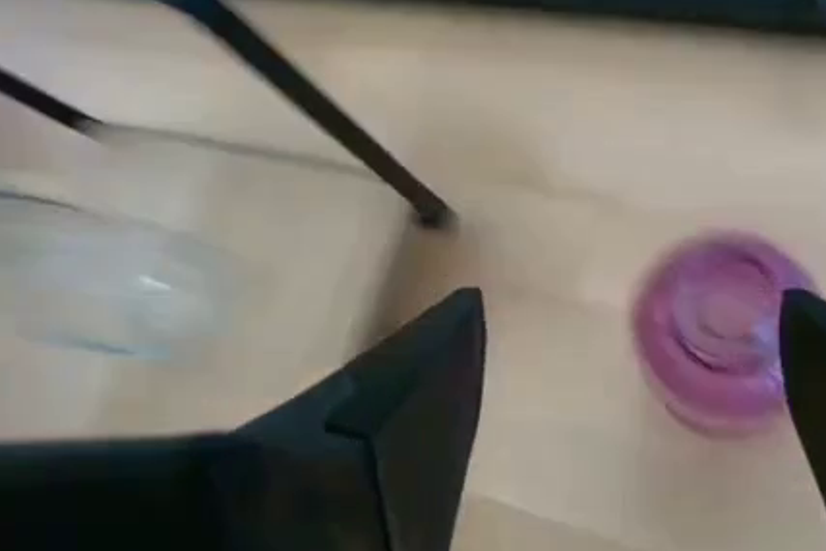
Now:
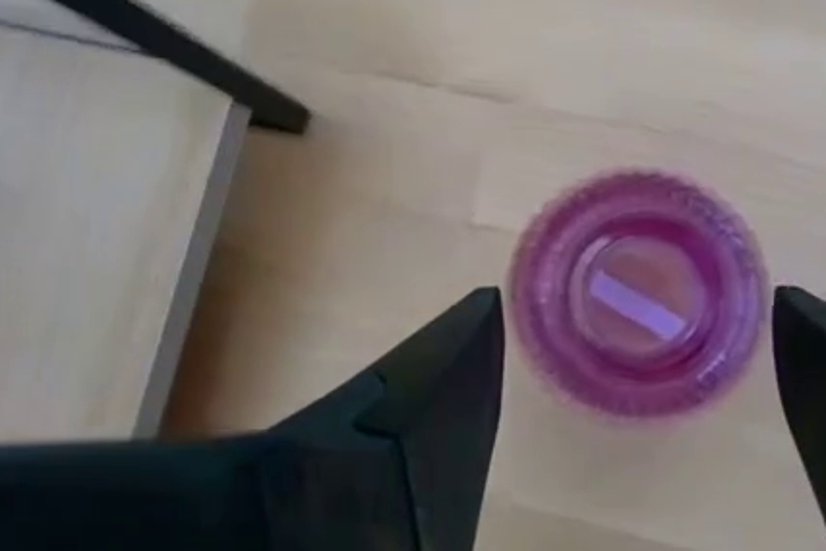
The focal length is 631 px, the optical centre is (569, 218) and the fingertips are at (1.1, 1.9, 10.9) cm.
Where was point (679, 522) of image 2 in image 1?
out of view
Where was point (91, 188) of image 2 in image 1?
[299, 265]
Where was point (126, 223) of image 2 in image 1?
[322, 291]
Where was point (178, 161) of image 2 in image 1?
[363, 243]
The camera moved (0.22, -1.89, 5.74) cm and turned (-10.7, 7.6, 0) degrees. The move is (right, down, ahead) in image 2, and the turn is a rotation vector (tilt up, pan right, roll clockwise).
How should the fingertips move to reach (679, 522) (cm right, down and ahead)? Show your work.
Same point in image 1: out of view, so can't triangulate
Depth ~ 21.8 cm
Right of the camera = (x - centre x) * depth / focal length = (679 - 569) * 21.8 / 631 = 3.8 cm
Down from the camera = (y - centre y) * depth / focal length = (522 - 218) * 21.8 / 631 = 10.5 cm
Offset = (right, down, depth) - fingertips = (3.8, 10.5, 21.8) - (1.1, 1.9, 10.9) = (2.7, 8.6, 10.9) cm
If I closed now, would that point be between the fingertips? no
